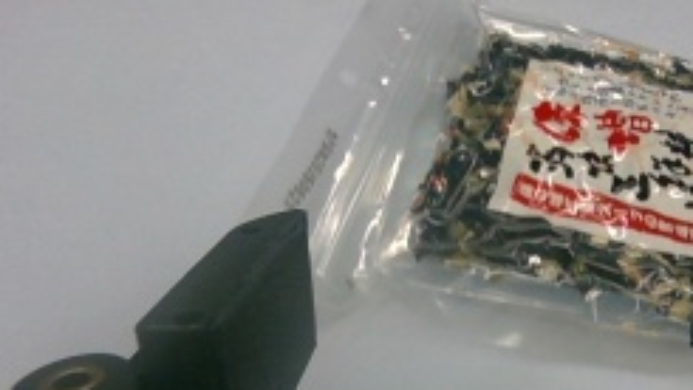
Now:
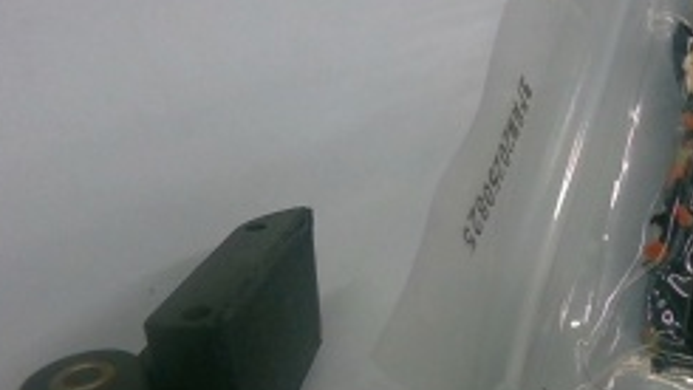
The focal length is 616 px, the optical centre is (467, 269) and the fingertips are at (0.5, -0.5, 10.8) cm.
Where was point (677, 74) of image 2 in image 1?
[445, 109]
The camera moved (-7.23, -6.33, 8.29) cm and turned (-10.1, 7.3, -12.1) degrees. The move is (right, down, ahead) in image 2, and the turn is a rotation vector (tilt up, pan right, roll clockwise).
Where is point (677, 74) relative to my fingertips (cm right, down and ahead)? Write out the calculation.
Same point in image 1: (445, 109)
Lens distortion: small
Corrected for the turn = (445, 109) rotated by (10.1, -7.3, 12.1) degrees = (411, -25)
Shift in x = 411 - 677 = -266 px
Pixels from centre = 411 - 467 = -56 px
Depth = (focal length * move right - pixels from centre * move ahead) / shift = (616 * (-7.23) - (-56) * 8.29) / (-266) = (-4453.68 - (-464.24)) / (-266) = -3989.44 / (-266) = 15.0 cm
Right of the camera = (x - centre x) * depth / focal length = (677 - 467) * 15.0 / 616 = 5.1 cm
Down from the camera = (y - centre y) * depth / focal length = (74 - 269) * 15.0 / 616 = -4.7 cm
From the fingertips = (right, down, depth) - fingertips = (5.1, -4.7, 15.0) - (0.5, -0.5, 10.8) = (4.6, -4.2, 4.2) cm
Between the fingers? no
